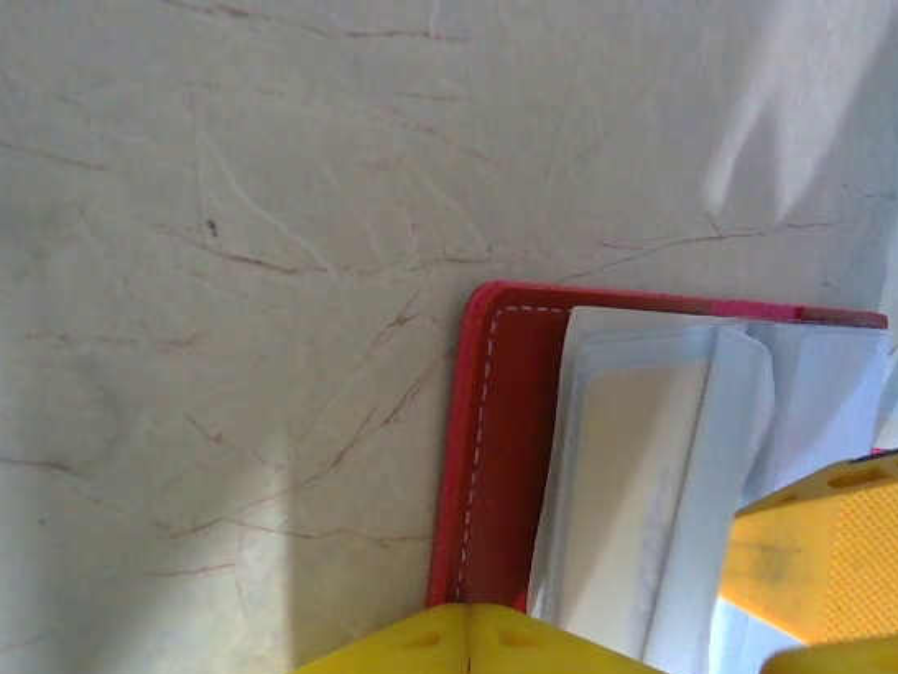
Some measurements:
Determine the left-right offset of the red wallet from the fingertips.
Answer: Looks like 0.6 cm to the right.
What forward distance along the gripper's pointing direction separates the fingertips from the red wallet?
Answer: Roughly 1.6 cm ahead of the tips.
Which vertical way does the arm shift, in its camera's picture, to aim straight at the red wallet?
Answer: I'd say up.
